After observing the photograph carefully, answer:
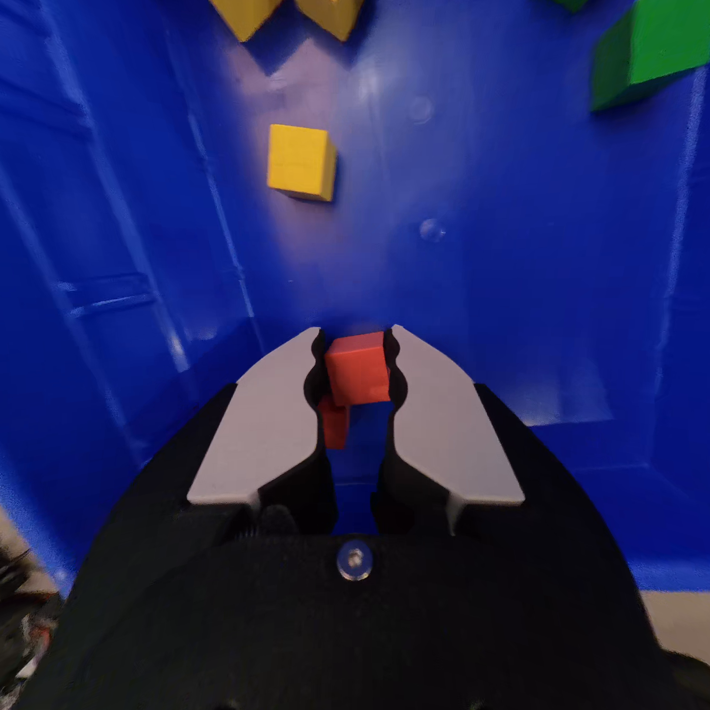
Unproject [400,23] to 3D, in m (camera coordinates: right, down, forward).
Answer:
(0.016, -0.119, 0.107)

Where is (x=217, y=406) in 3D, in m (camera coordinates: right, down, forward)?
(-0.039, 0.015, 0.084)

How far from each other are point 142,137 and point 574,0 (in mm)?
148

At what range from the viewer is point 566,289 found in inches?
5.05

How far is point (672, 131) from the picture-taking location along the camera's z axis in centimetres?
10.6

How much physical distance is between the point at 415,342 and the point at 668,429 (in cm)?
12.6

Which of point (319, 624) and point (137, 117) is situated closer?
point (319, 624)

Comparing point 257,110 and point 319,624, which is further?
point 257,110

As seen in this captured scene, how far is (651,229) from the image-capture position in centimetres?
11.7

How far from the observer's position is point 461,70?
10.9 centimetres

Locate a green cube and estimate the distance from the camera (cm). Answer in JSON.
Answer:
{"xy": [649, 57], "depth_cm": 8.6}

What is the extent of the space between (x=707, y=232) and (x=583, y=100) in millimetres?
64

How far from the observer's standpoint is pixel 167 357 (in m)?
0.101

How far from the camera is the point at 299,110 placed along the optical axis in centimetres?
11.9

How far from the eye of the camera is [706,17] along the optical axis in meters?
0.082

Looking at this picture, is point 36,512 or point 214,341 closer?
point 36,512

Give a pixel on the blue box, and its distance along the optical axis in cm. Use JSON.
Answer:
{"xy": [499, 269], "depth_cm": 12.9}

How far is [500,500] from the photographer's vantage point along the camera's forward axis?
0.201 feet

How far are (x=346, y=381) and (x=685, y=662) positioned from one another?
0.300m
